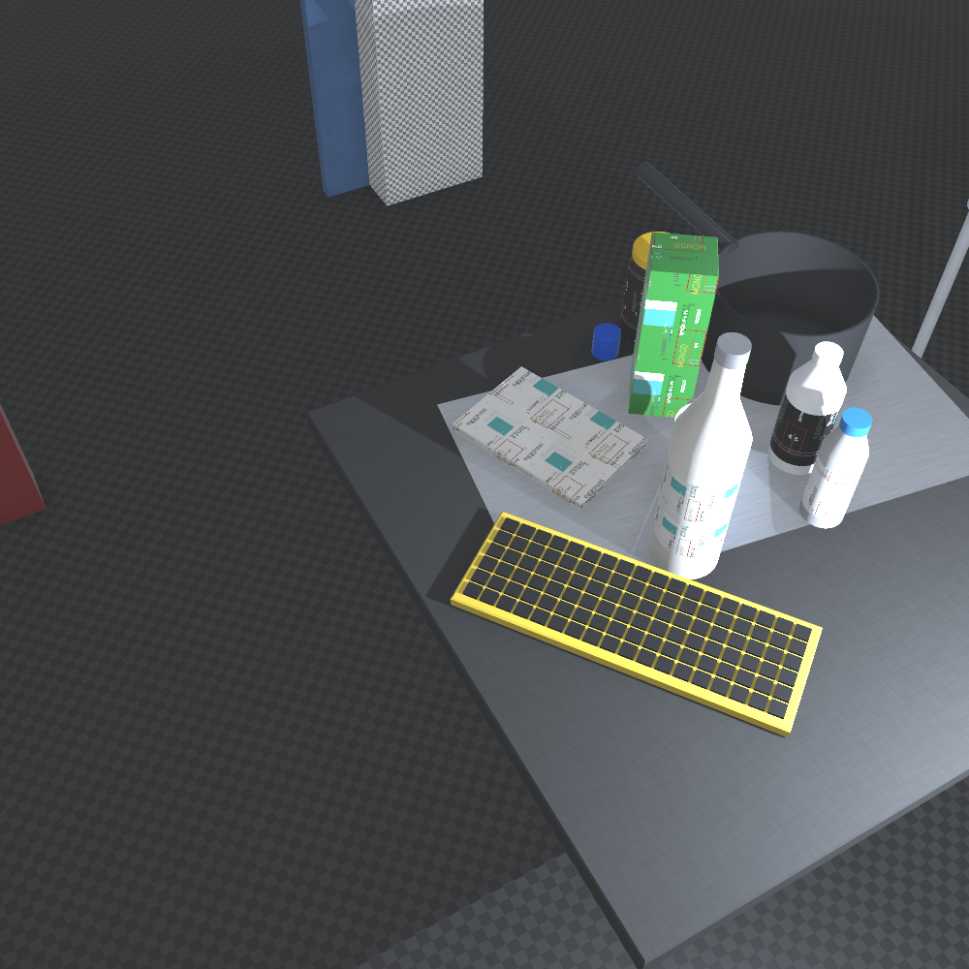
What's the camera depth reading for the cylinder at (606, 341)?
1. 2.28 m
2. 1.35 m
2
If I'm looking through this camera, how far away is the bottle at (703, 468)?
1. 1.02 m
2. 0.58 m
1
Which would the camera see as farther away: the spot at pixel (953, 76) or the spot at pixel (523, 563)?
1. the spot at pixel (953, 76)
2. the spot at pixel (523, 563)
1
